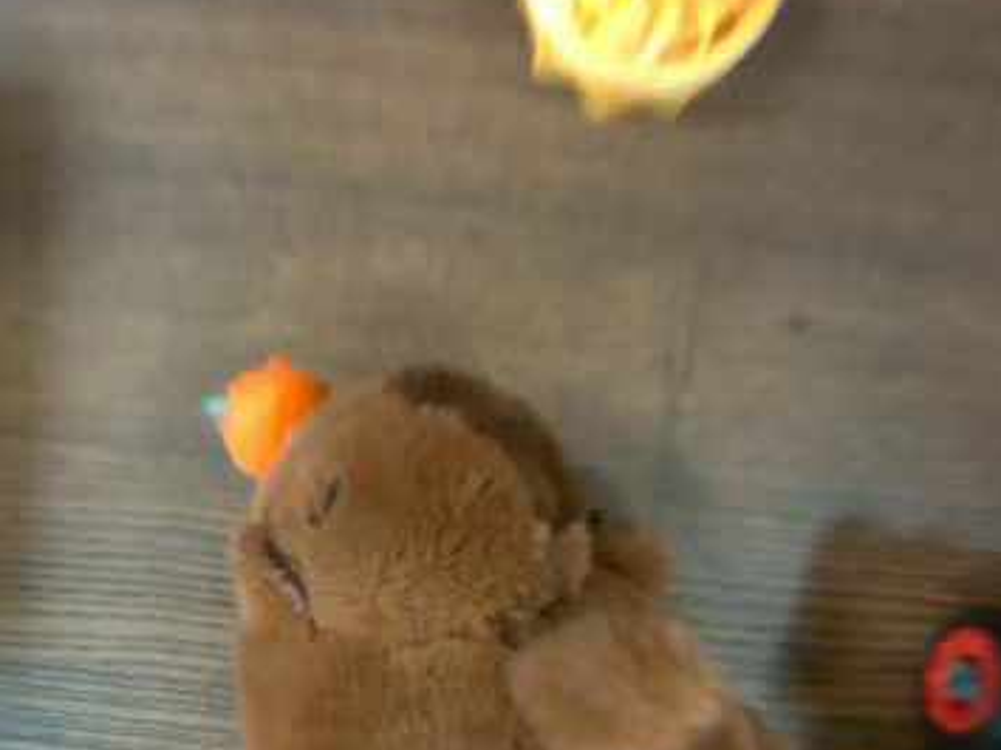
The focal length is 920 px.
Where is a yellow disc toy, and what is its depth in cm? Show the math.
Pixel: (643, 29)
Edge pixels: (533, 41), (756, 41)
Size in the image = 756 - 533 = 223 px
Physical size ~ 4.4 cm
Distance from the camera = focal length * physical size / size in the image = 920 * 4.4 / 223 = 18.2 cm
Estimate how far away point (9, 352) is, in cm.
21.3
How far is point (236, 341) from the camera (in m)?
0.210
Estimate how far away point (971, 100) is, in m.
0.202
